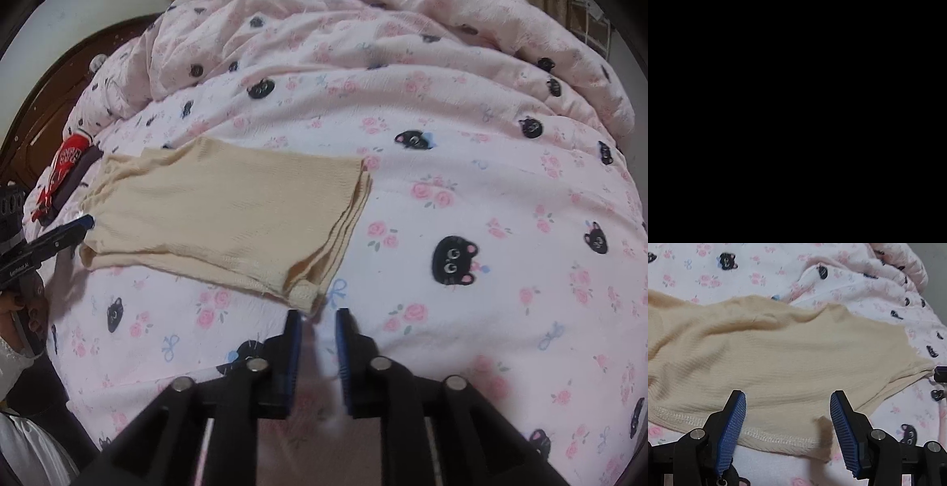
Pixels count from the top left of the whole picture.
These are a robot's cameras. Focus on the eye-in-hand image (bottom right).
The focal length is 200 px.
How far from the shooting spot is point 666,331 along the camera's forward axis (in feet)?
0.446

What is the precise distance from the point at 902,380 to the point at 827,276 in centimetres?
20.5

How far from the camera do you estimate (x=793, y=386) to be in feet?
0.538

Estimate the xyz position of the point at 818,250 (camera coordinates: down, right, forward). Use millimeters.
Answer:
(-207, 42, 324)

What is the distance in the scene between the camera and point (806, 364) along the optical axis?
186mm

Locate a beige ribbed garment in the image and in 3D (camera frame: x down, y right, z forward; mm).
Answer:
[752,352], at (-10, -38, 167)

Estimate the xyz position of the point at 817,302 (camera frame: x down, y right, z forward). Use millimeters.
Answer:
(-82, 28, 258)

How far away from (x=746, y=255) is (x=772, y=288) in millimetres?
75

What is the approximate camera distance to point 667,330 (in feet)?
0.450

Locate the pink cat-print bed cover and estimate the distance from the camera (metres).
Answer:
(719, 264), 0.238 metres

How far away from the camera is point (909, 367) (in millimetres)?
259

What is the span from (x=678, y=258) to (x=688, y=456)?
265 millimetres

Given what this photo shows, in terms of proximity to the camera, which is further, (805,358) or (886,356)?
(886,356)

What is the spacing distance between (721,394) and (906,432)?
6.97 inches

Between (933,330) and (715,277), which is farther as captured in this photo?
(933,330)

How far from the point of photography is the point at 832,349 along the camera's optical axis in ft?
0.718

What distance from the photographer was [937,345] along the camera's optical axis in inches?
14.58

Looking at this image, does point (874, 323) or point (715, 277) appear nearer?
point (715, 277)

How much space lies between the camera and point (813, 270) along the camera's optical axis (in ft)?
0.958
